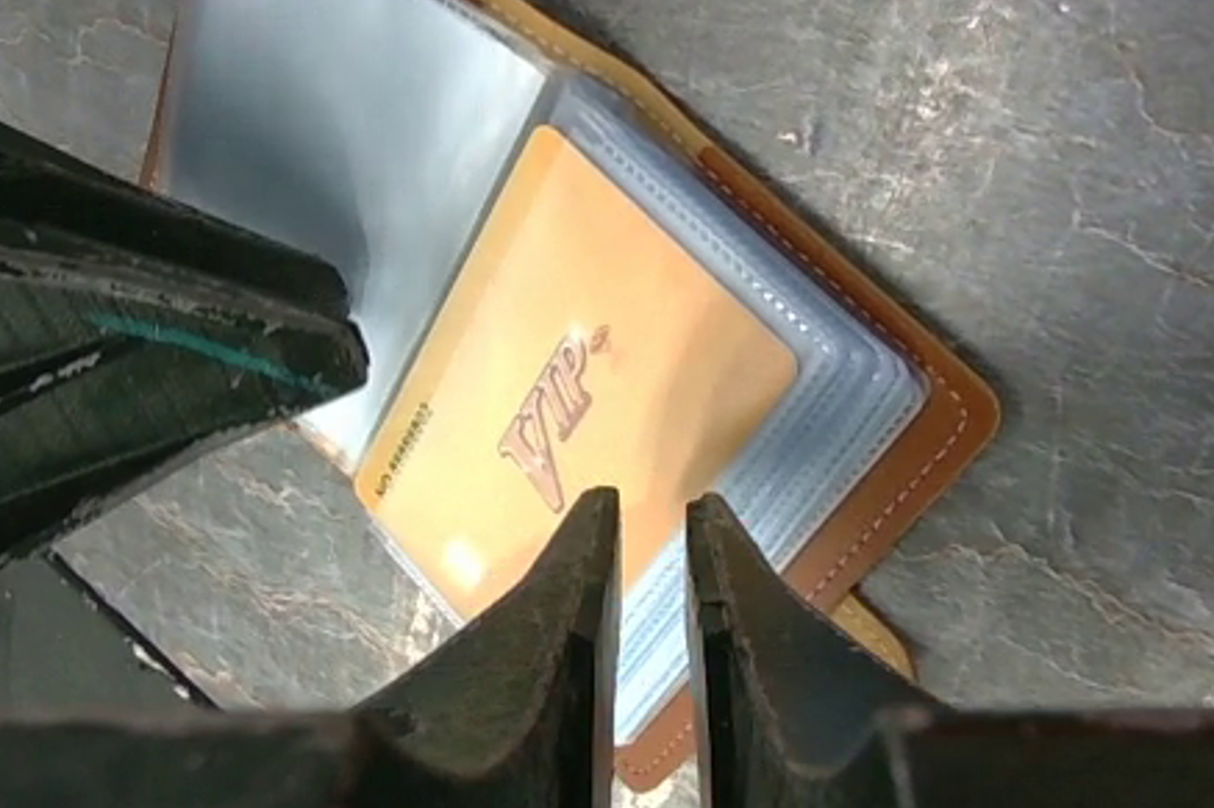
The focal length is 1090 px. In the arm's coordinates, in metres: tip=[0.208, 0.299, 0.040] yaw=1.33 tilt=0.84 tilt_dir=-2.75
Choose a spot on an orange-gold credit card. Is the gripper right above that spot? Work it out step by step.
Orange-gold credit card: at (587, 359)
Going straight down, the gripper lands at: (751, 462)
Gap right in the image: about -0.019 m
Gap up in the image: about 0.018 m
Image right, in the arm's axes = (cos(yaw), sin(yaw)) = (cos(1.33), sin(1.33)) = (0.238, 0.971)
Image up, in the arm's axes = (-sin(yaw), cos(yaw)) = (-0.971, 0.238)
Move = gap right * image right + gap up * image up = -0.019 * (0.238, 0.971) + 0.018 * (-0.971, 0.238) = (-0.022, -0.014) m
Target = tip + move = (0.208, 0.299) + (-0.022, -0.014) = (0.186, 0.285) m
Length of the move = sqrt((-0.022)^2 + (-0.014)^2) = 0.026 m
Lined up (within 0.02 m)? 0.026 >= 0.02, so no
